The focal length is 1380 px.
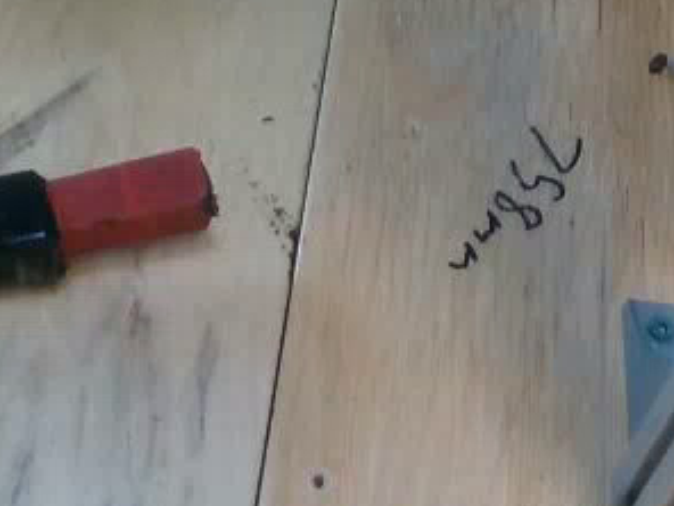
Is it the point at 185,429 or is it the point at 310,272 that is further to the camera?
the point at 310,272

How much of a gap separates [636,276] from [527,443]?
70mm

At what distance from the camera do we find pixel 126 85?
1.498 feet

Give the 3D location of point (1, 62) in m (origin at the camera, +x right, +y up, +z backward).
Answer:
(-0.113, 0.064, -0.458)

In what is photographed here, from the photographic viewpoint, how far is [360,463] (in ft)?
1.264

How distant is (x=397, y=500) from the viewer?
0.380 metres

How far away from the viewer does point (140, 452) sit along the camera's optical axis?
1.250 feet

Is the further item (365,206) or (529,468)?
(365,206)

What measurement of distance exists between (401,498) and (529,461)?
0.038 meters

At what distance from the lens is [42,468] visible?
37.5 cm

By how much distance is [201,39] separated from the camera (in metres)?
0.471

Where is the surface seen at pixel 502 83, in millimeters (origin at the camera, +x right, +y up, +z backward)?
(56, 58, -471)

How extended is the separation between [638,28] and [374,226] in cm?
13.3

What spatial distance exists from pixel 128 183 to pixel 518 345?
0.124 m

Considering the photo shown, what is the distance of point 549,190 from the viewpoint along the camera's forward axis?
0.446m

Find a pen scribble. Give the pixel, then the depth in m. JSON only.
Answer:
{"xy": [518, 192], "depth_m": 0.444}

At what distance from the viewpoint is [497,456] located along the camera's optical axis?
39.0 cm
